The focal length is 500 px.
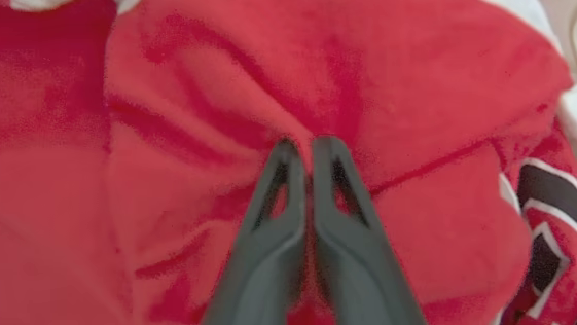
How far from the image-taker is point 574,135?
0.17 metres

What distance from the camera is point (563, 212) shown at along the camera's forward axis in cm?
15.7

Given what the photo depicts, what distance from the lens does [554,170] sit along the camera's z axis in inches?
6.35

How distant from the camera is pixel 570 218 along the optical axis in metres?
0.16

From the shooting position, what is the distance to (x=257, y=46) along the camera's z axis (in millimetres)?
104

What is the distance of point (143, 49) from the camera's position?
110 mm

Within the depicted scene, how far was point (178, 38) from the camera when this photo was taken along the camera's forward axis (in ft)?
0.36

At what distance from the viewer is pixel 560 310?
151 millimetres
